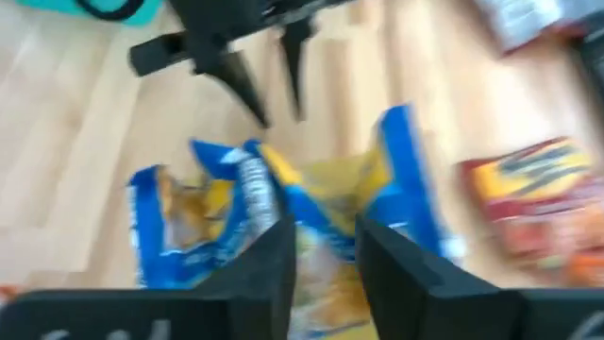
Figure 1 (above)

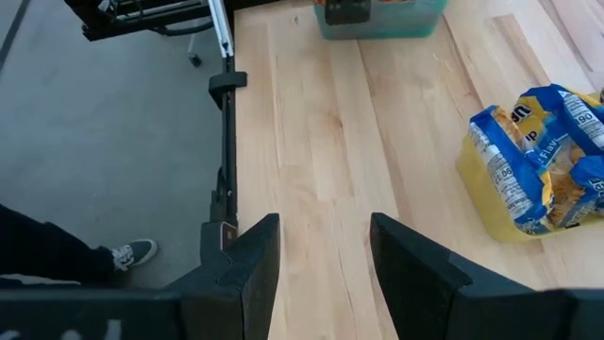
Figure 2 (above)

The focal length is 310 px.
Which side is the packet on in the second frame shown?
right
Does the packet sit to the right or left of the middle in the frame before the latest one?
right
